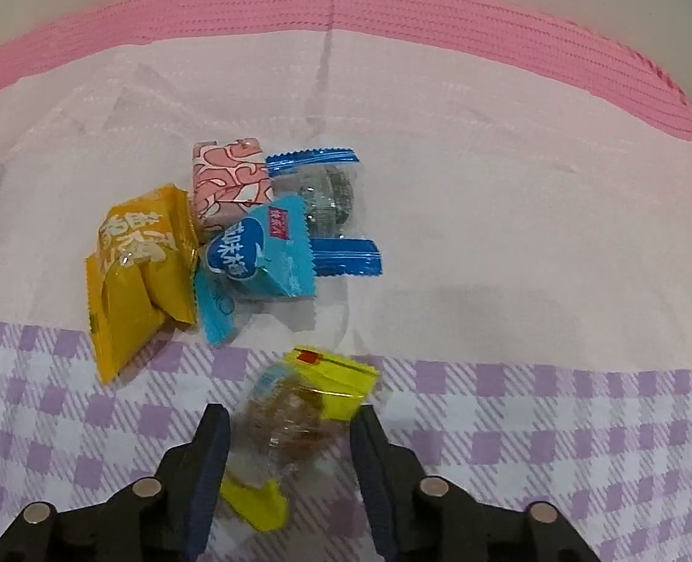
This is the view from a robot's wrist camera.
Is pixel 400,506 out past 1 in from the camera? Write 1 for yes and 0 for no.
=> 1
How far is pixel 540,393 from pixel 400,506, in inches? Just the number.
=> 3.6
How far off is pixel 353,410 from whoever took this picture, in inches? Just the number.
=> 4.4
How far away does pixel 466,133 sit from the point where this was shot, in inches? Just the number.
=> 7.8
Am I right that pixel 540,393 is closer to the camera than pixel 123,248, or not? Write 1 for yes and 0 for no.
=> 0
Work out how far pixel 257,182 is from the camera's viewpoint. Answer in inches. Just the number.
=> 5.6
